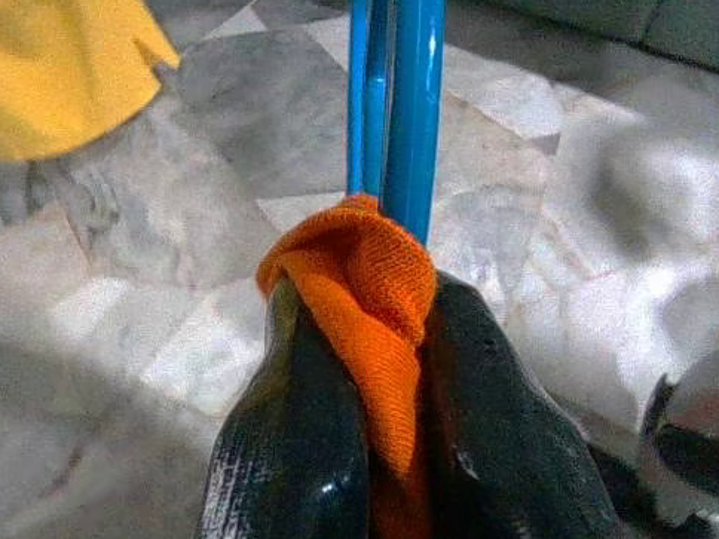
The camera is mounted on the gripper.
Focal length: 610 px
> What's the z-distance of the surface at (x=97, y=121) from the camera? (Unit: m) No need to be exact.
The surface at (x=97, y=121) sits about 1.00 metres away.
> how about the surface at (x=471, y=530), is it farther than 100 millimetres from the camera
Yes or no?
No.
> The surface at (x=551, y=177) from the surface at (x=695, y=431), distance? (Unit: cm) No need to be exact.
That's roughly 67 centimetres.
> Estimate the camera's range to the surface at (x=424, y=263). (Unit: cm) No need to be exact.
Somewhere near 7 centimetres.
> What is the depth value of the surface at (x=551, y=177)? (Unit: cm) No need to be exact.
That's 106 centimetres.
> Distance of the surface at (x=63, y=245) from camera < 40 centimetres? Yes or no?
No.
